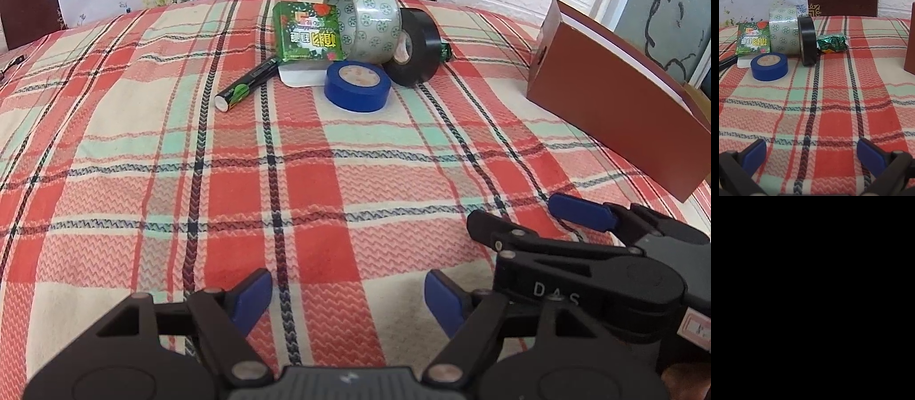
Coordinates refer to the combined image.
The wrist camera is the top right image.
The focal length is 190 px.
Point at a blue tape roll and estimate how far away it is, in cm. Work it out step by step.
Location: (769, 66)
Edges: (750, 68), (788, 65)
Apparent span = √((788 - 750)² + (68 - 65)²) = 38 px
Physical span ≈ 5.4 cm
Depth = focal length × physical span / apparent span = 190 × 5.4 / 38 = 27.0 cm
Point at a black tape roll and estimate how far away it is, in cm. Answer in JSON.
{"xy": [808, 40], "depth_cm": 24.7}
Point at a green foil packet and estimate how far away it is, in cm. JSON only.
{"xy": [832, 44], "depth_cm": 30.2}
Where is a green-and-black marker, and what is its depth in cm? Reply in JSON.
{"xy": [719, 69], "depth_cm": 28.5}
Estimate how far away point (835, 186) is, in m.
0.13
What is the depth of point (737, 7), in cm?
50.8
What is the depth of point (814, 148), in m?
0.16
